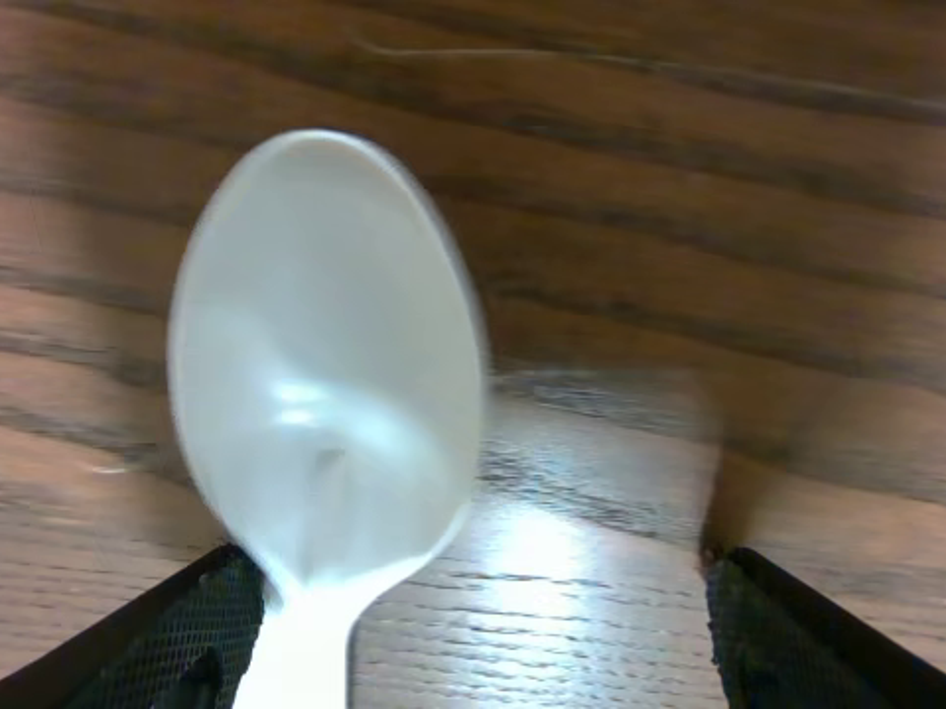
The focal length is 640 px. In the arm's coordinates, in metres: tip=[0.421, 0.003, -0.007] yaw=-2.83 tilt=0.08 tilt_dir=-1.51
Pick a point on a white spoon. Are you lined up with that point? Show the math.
White spoon: at (328, 363)
Where the gripper would land: (469, 571)
Error right in the image ≈ -0.018 m
Error up in the image ≈ 0.036 m
Image right, in the arm's axes = (cos(yaw), sin(yaw)) = (cos(-2.83), sin(-2.83)) = (-0.952, -0.307)
Image up, in the arm's axes = (-sin(yaw), cos(yaw)) = (0.307, -0.952)
Move = error right × image right + error up × image up = -0.018 × (-0.952, -0.307) + 0.036 × (0.307, -0.952) = (0.028, -0.029) m
Target = tip + move = (0.421, 0.003) + (0.028, -0.029) = (0.449, -0.026) m
Length of the move = √(0.028² + (-0.029)²) = 0.040 m
Lined up (within 0.02 m)? 0.040 ≥ 0.02, so no
